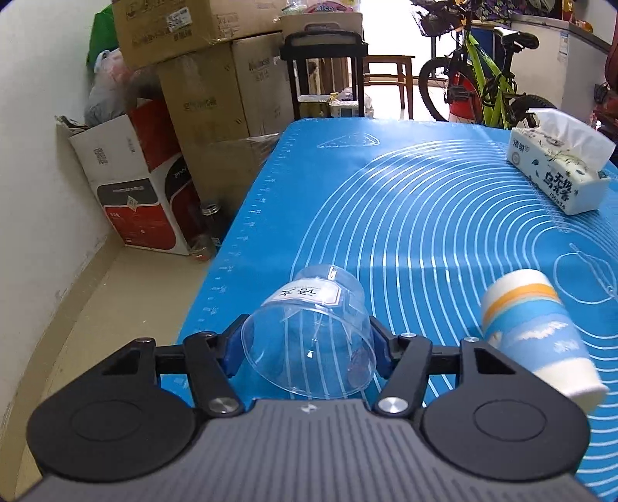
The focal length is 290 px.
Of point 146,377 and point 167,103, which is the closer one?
point 146,377

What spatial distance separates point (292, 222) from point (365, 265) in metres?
0.082

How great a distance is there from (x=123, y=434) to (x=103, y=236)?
45.05 inches

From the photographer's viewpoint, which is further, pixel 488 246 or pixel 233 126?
pixel 233 126

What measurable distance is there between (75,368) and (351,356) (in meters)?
0.959

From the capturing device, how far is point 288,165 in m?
0.336

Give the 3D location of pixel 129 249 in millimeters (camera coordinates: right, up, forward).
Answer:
(-711, 12, 984)

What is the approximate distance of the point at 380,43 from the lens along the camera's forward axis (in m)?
2.156

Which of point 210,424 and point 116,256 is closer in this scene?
point 210,424

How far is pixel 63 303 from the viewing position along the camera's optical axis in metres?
0.709

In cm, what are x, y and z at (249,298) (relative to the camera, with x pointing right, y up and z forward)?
(-4.4, -3.3, 20.2)

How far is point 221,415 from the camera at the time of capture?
0.184ft

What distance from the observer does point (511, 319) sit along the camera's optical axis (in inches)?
4.44

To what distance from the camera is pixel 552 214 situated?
0.227m

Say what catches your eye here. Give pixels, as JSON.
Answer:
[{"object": "clear cup", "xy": [309, 340]}]

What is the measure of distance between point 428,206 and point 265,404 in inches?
9.52

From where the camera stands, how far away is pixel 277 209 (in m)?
0.275

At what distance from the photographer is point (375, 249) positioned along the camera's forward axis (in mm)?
223
